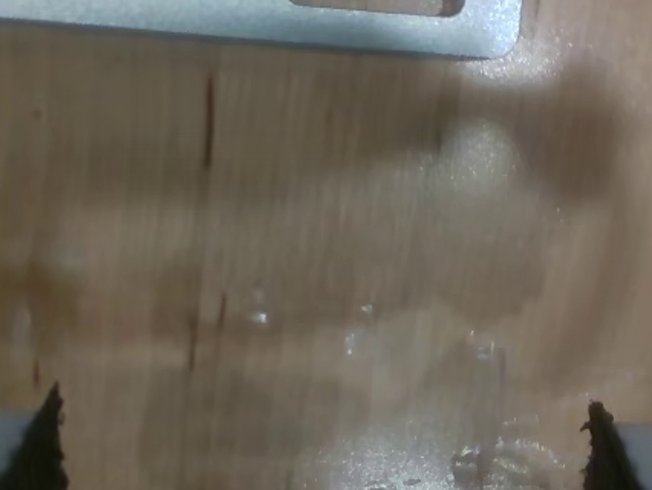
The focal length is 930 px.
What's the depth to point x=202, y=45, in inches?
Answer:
about 6.2 inches
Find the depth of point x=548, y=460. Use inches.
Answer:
about 6.9 inches
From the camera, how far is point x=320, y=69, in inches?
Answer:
about 6.3 inches
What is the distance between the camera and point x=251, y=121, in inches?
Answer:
about 6.3 inches
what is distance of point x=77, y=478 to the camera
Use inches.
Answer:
about 6.6 inches
